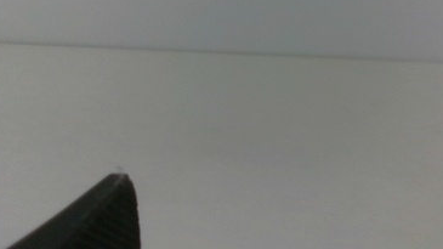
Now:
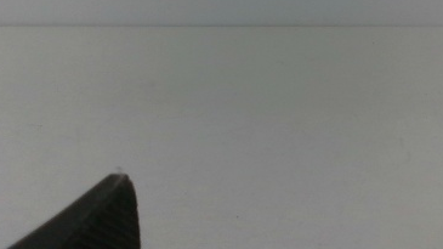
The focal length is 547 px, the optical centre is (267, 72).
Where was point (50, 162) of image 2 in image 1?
hidden
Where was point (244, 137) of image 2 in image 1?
[312, 209]
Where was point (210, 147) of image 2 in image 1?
[278, 219]
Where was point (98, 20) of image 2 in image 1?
[164, 43]
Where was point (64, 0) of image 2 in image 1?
[131, 24]
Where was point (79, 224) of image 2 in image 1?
on the gripper
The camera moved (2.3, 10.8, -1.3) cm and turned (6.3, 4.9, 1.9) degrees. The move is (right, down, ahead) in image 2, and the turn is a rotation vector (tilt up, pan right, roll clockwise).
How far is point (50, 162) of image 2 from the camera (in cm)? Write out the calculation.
Match in image 1: hidden, so can't triangulate
Estimated depth ≈ 43.1 cm
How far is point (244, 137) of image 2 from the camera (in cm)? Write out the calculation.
Match in image 1: (312, 209)
Lens distortion: small
With the camera's turn undone = (312, 209) rotated by (-6.3, -4.9, -1.9) degrees = (271, 274)
Shift in y = 274 - 137 = 137 px
Pixels from centre = 274 - 72 = 202 px
Depth = (focal length * move down - pixels from centre * move ahead) / shift = (547 * 10.8 - 202 * (-1.3)) / 137 = (5907.6 - (-262.6)) / 137 = 6170.2 / 137 = 45.0 cm
